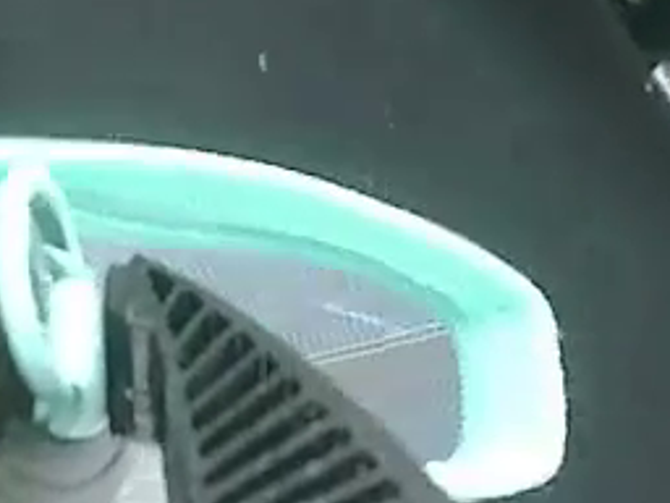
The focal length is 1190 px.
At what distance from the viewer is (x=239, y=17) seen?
0.443m

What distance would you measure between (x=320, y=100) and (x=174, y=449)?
34.9 centimetres

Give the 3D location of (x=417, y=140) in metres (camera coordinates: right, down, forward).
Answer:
(0.032, -0.043, 0.466)

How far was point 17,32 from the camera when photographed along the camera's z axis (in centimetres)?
39.4

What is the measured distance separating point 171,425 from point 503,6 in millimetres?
432

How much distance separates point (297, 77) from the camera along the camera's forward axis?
0.447 meters

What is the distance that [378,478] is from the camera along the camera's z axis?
10.0cm

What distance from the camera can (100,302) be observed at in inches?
5.18

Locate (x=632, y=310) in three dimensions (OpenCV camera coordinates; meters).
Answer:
(0.113, 0.021, 0.489)

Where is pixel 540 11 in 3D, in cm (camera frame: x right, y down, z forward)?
(8.9, -10.4, 52.5)

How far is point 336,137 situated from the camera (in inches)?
17.56

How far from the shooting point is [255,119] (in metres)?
0.432

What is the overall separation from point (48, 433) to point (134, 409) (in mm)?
14

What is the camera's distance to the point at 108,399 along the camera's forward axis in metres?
0.129

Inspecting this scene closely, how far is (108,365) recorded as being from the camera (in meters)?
0.128
